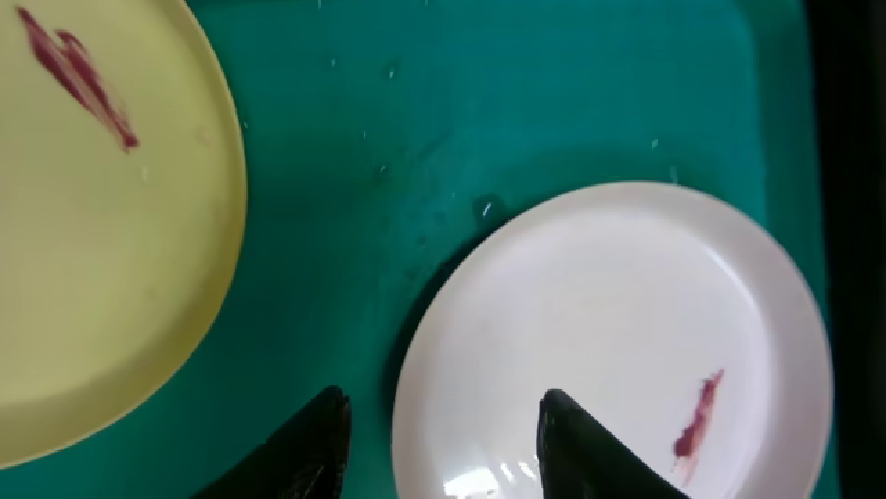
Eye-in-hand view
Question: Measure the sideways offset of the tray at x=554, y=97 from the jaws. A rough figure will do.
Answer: Right by 5 centimeters

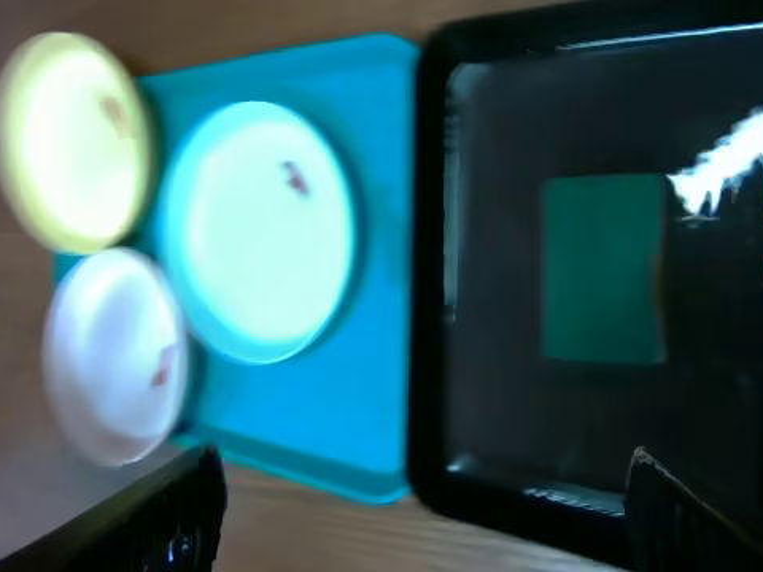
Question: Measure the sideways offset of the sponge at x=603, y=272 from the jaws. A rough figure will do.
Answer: Right by 9 centimeters

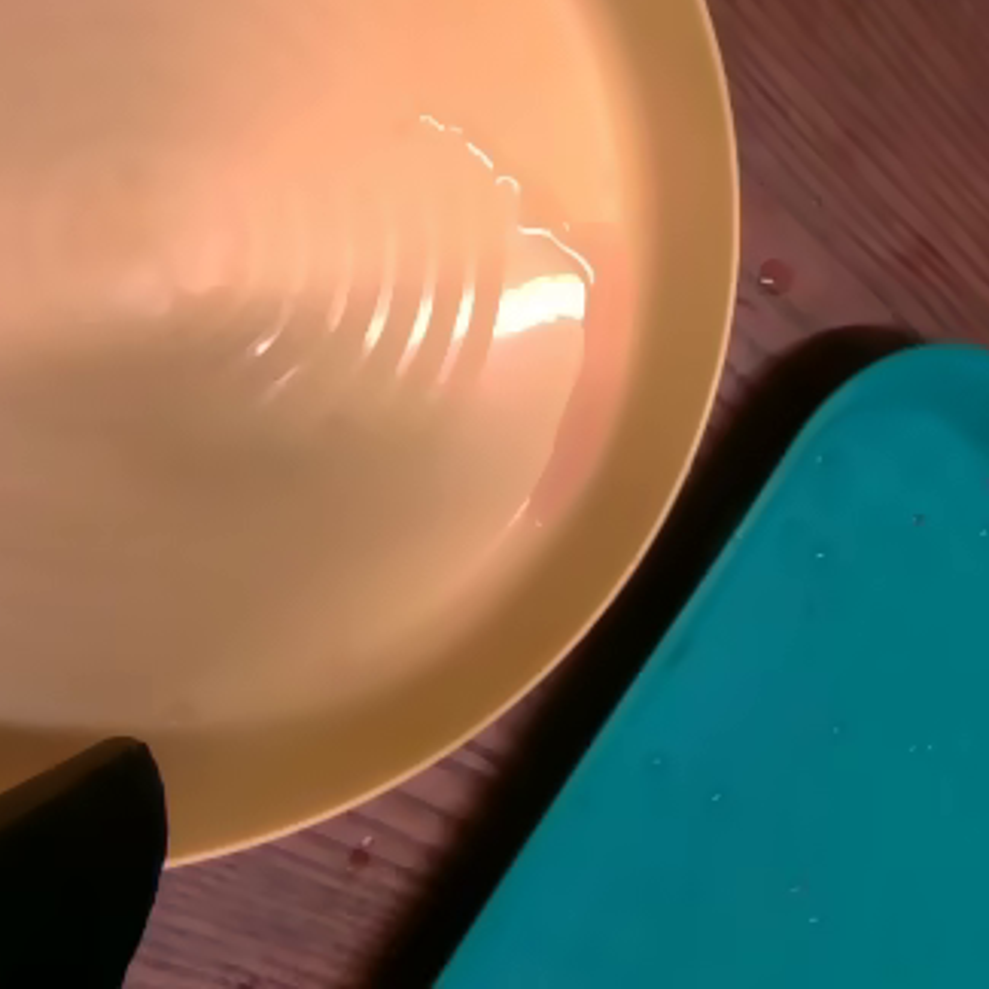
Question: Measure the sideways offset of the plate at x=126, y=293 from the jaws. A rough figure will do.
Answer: Left by 8 centimeters

